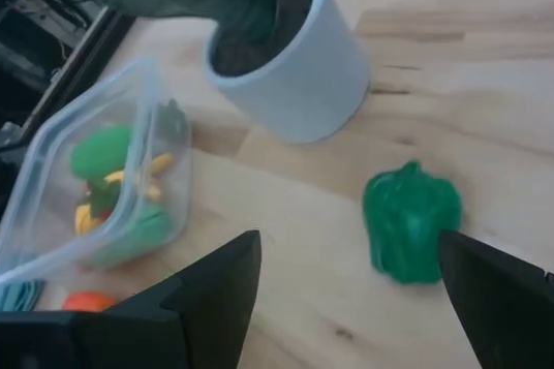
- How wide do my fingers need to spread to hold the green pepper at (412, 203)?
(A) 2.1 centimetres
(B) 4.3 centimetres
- (B)
